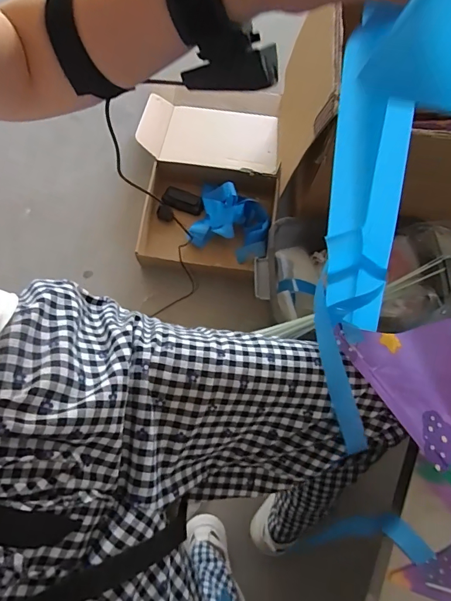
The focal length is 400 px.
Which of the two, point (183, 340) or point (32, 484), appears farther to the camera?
point (183, 340)

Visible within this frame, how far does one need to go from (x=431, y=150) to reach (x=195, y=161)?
55.5 cm

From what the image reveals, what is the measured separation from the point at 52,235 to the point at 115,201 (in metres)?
0.192

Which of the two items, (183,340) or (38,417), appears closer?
(38,417)

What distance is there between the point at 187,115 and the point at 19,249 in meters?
0.592

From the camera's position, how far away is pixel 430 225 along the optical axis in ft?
2.827

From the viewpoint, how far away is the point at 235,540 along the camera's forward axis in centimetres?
103.6

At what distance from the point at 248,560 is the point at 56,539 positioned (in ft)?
2.701

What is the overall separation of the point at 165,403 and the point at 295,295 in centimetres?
55.8

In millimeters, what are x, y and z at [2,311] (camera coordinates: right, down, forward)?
(-194, 10, 349)

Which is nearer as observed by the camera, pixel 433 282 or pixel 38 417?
pixel 38 417

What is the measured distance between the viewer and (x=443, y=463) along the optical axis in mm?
444

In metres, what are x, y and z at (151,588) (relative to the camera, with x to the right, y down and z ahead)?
(-0.071, 0.278, 0.387)

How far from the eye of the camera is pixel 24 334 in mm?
337

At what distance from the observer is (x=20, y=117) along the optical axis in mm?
325

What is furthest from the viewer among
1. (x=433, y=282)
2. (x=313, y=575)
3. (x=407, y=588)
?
(x=313, y=575)

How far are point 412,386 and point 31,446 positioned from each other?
1.337ft

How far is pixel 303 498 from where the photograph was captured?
614 mm

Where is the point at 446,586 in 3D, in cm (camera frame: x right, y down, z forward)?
(23.8, 30.7, 43.2)

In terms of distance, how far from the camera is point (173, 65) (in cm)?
31.1

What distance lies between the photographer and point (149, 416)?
15.23 inches

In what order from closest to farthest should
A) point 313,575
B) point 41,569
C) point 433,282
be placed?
point 41,569 < point 433,282 < point 313,575

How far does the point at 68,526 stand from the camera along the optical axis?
1.111 ft
